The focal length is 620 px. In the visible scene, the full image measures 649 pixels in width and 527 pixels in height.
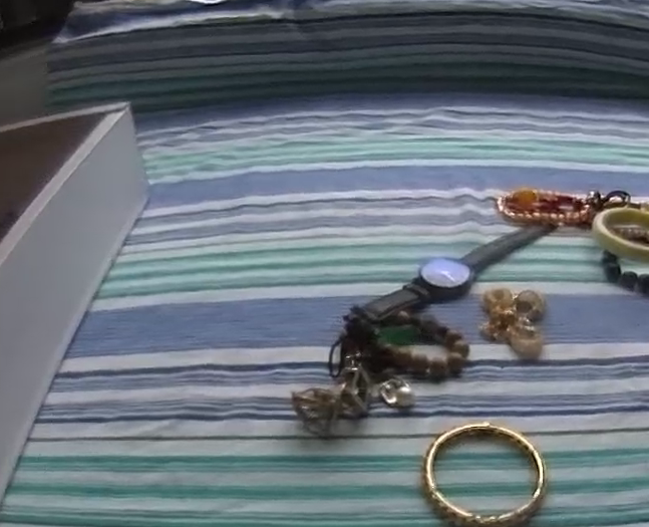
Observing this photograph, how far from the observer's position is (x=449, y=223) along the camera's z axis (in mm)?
505

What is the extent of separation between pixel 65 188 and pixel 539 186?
40.6 cm

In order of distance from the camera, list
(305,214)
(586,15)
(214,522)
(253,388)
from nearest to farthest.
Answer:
1. (214,522)
2. (253,388)
3. (305,214)
4. (586,15)

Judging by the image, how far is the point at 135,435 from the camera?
34.8 centimetres

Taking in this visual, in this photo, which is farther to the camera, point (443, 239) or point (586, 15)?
point (586, 15)

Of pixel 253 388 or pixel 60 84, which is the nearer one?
pixel 253 388

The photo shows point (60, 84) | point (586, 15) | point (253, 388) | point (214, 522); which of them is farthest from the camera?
point (60, 84)

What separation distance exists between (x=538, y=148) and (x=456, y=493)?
43.1cm

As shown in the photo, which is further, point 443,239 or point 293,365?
point 443,239

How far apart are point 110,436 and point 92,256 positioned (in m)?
0.17

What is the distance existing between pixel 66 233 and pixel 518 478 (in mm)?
346

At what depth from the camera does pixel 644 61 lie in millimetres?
716

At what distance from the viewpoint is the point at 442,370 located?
364 millimetres

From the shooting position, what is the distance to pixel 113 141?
0.51 m

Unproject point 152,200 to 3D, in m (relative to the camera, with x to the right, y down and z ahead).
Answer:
(-0.167, -0.065, 0.588)

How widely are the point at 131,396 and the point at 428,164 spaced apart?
36.5cm

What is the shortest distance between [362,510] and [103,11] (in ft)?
2.57

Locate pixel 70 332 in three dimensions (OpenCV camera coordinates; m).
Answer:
(-0.187, 0.045, 0.426)

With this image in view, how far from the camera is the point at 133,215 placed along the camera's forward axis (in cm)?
55.2

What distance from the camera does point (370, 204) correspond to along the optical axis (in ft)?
1.77

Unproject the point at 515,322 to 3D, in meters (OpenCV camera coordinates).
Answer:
(0.127, 0.037, 0.396)

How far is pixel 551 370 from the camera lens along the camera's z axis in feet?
1.18

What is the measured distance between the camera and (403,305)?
0.41 m
